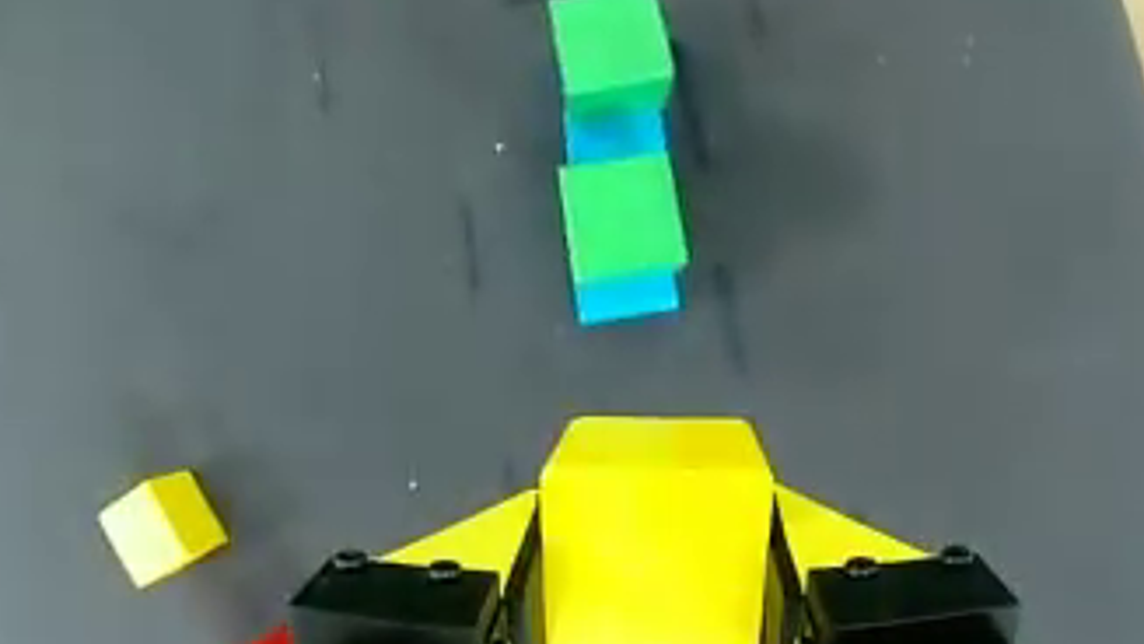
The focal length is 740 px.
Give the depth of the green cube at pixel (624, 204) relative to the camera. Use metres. 0.193 metres.
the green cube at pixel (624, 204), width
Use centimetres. 2.9 centimetres.
